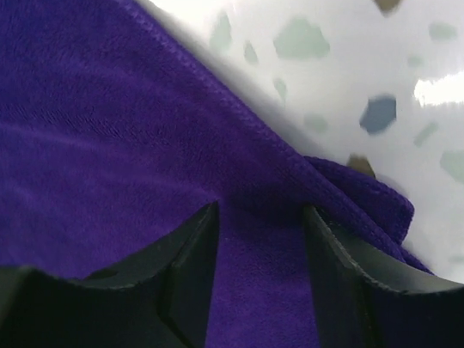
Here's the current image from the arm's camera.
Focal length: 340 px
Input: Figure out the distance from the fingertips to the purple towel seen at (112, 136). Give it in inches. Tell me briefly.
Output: Around 2.9 inches, I'd say.
